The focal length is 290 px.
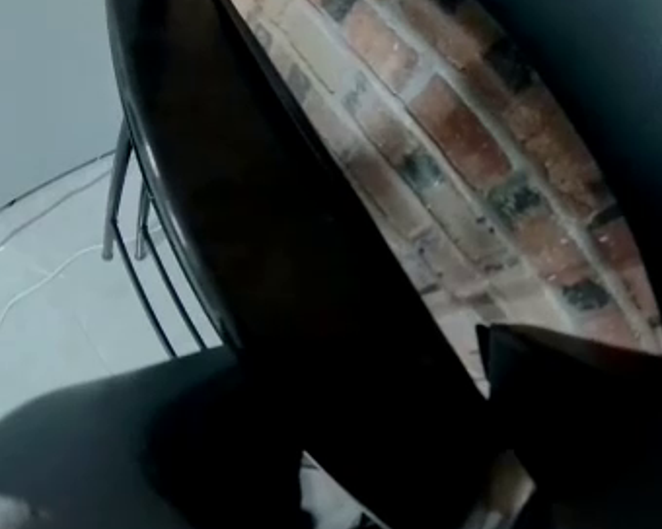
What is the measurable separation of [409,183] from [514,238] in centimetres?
11.5

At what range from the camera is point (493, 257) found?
0.257 meters

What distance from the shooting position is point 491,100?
0.550 ft

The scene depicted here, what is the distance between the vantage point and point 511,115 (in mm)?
165

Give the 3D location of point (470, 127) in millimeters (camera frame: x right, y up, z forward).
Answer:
(108, 105, 194)

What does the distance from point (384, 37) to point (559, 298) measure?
29.0cm

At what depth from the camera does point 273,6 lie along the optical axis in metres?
0.256

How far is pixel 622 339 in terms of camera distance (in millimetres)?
204

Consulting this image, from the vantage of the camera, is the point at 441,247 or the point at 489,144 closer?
the point at 489,144

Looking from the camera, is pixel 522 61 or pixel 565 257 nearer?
pixel 522 61

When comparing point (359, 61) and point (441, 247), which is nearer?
point (359, 61)

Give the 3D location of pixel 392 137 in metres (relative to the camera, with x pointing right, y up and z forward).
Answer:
(0.056, 0.120, 0.255)

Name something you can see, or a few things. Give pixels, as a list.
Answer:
- backrest (645, 39)
- seat panel (283, 249)

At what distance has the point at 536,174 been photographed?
178 millimetres

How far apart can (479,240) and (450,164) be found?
0.081 meters

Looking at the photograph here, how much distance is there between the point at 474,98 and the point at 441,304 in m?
0.256

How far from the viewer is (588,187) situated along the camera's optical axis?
154mm

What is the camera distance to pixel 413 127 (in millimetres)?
231
